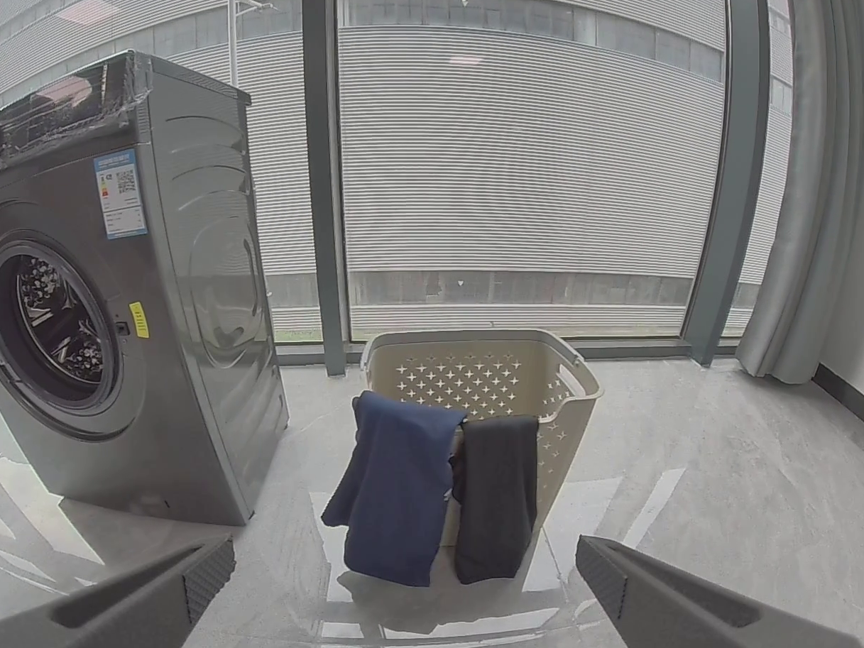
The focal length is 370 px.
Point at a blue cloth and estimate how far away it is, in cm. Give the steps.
Position in the image: (387, 500)
Edges: (342, 478), (446, 500)
Span in pixels = √((446 − 342)² + (500 − 478)²) = 106 px
Physical span ≈ 16.1 cm
Distance = focal length × physical span / span in pixels = 370 × 16.1 / 106 = 56.2 cm
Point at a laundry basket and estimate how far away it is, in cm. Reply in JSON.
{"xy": [487, 372], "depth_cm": 76.0}
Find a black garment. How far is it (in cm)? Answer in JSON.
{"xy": [496, 463], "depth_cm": 50.9}
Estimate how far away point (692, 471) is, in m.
0.786
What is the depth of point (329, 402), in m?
1.120
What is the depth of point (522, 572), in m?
0.608
